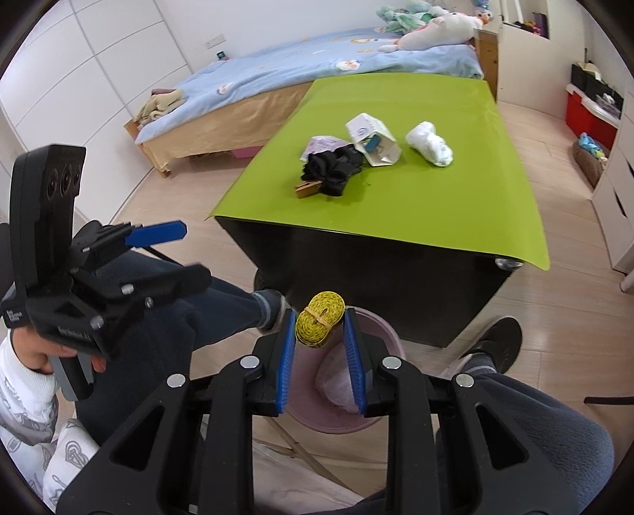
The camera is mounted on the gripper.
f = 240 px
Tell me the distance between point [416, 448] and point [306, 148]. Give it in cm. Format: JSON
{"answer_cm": 37.4}
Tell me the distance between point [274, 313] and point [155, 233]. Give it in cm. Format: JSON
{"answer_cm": 39.4}
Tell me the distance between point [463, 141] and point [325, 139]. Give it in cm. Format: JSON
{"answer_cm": 21.1}
